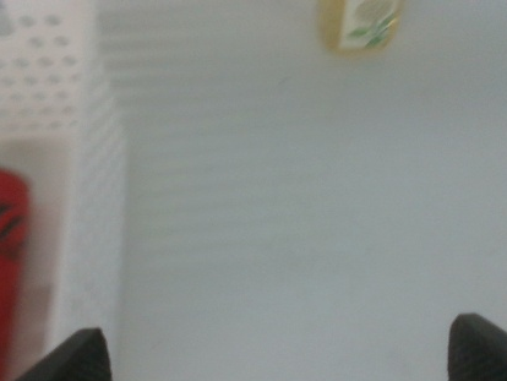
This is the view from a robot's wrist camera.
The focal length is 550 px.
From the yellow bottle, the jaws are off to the left as seen in the photo.
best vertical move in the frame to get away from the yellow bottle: down
